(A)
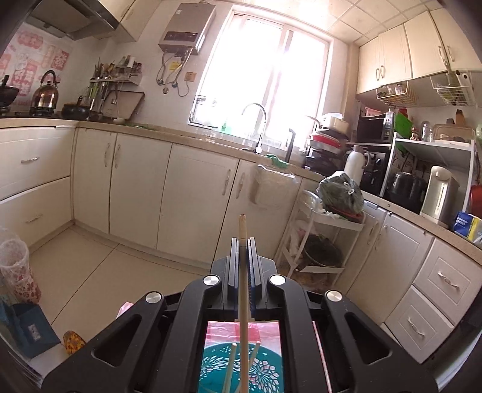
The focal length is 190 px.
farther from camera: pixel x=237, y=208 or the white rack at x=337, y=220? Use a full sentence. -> Comparing how far pixel x=237, y=208 and the white rack at x=337, y=220 are from the camera, the farther is pixel x=237, y=208.
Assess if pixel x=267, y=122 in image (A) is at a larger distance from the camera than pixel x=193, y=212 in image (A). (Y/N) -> Y
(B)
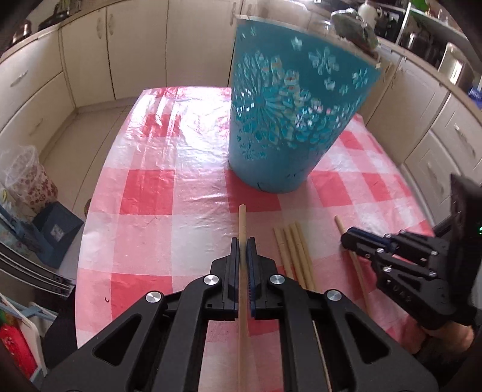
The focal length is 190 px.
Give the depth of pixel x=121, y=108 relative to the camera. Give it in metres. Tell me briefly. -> Looking through the camera, pixel x=121, y=108 is about 0.945 m away.
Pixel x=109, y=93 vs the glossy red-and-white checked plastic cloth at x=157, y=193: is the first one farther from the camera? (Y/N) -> Y
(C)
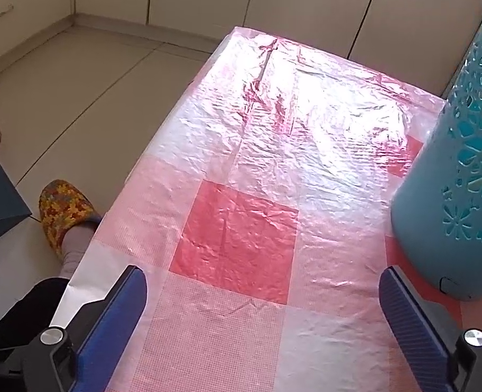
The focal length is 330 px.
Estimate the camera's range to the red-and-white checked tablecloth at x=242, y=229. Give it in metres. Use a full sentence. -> The z-distance from the camera to the red-and-white checked tablecloth at x=242, y=229 is 0.158 m.
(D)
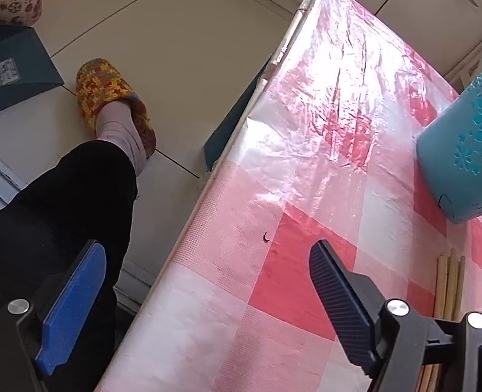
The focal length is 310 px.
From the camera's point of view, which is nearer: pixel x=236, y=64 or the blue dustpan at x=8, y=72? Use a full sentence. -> Looking at pixel x=236, y=64 and the blue dustpan at x=8, y=72, the camera sits closer to the blue dustpan at x=8, y=72.
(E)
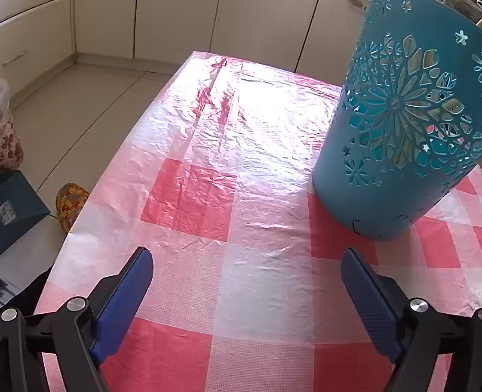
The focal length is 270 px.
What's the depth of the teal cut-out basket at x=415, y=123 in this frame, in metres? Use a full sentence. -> The camera sees the teal cut-out basket at x=415, y=123 at a depth of 0.109 m.
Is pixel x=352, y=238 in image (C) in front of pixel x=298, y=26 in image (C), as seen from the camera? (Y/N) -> Y
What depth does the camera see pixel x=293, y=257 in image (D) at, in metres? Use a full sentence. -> From where the picture was taken, pixel x=293, y=257 in image (D) is about 0.147 m away.
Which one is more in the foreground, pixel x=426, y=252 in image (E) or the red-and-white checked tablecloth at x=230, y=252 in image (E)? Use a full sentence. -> Comparing pixel x=426, y=252 in image (E) and the red-and-white checked tablecloth at x=230, y=252 in image (E), the smaller distance from the camera belongs to the red-and-white checked tablecloth at x=230, y=252 in image (E).
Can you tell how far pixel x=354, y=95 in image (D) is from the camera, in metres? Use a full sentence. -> The camera sees pixel x=354, y=95 in image (D) at a depth of 0.227 m.
